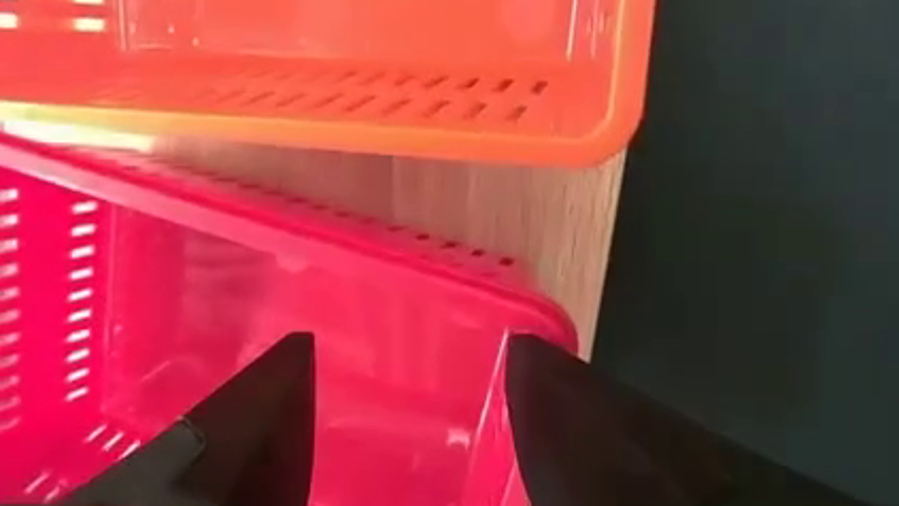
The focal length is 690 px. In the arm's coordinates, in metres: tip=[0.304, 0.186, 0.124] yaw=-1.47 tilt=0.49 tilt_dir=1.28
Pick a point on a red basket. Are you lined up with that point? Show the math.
Red basket: pixel (120, 271)
Going straight down, the gripper lands at: (529, 263)
Error right in the image ≈ -0.137 m
Error up in the image ≈ -0.012 m
Image right, in the arm's axes = (cos(yaw), sin(yaw)) = (cos(-1.47), sin(-1.47)) = (0.101, -0.995)
Image up, in the arm's axes = (-sin(yaw), cos(yaw)) = (0.995, 0.101)
Move = error right × image right + error up × image up = -0.137 × (0.101, -0.995) + (-0.012) × (0.995, 0.101) = (-0.026, 0.135) m
Goal = tip + move = (0.304, 0.186) + (-0.026, 0.135) = (0.278, 0.321) m
Distance to move = √((-0.026)² + 0.135²) = 0.137 m
Lined up (within 0.02 m)? 0.137 ≥ 0.02, so no
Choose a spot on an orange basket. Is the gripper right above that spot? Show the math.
Orange basket: pixel (383, 3)
Going straight down, the gripper lands at: (529, 263)
Error right in the image ≈ -0.040 m
Error up in the image ≈ 0.069 m
Image right, in the arm's axes = (cos(yaw), sin(yaw)) = (cos(-1.47), sin(-1.47)) = (0.101, -0.995)
Image up, in the arm's axes = (-sin(yaw), cos(yaw)) = (0.995, 0.101)
Move = error right × image right + error up × image up = -0.040 × (0.101, -0.995) + 0.069 × (0.995, 0.101) = (0.065, 0.047) m
Goal = tip + move = (0.304, 0.186) + (0.065, 0.047) = (0.369, 0.233) m
Distance to move = √(0.065² + 0.047²) = 0.080 m
Lined up (within 0.02 m)? 0.080 ≥ 0.02, so no
